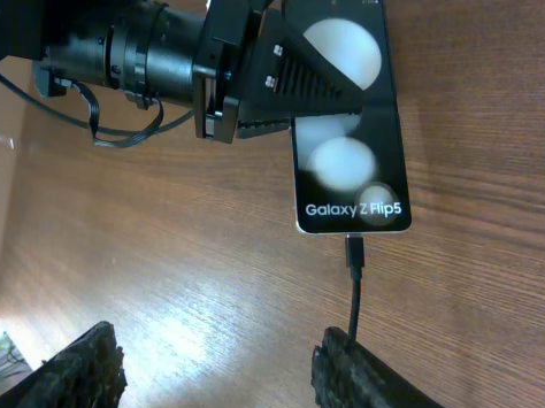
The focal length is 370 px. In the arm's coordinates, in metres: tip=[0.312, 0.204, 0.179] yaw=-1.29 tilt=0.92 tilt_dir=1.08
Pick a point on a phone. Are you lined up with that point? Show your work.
Phone: pixel (353, 201)
Going straight down, the gripper lands at: (432, 298)
Gap right in the image ≈ -0.029 m
Gap up in the image ≈ 0.058 m
Image right, in the arm's axes = (cos(yaw), sin(yaw)) = (cos(-1.29), sin(-1.29)) = (0.277, -0.961)
Image up, in the arm's axes = (-sin(yaw), cos(yaw)) = (0.961, 0.277)
Move = gap right * image right + gap up * image up = -0.029 * (0.277, -0.961) + 0.058 * (0.961, 0.277) = (0.048, 0.044) m
New position = tip + move = (0.312, 0.204) + (0.048, 0.044) = (0.360, 0.248) m
Length of the move = sqrt(0.048^2 + 0.044^2) = 0.065 m
Lined up (within 0.02 m)? 0.065 >= 0.02, so no
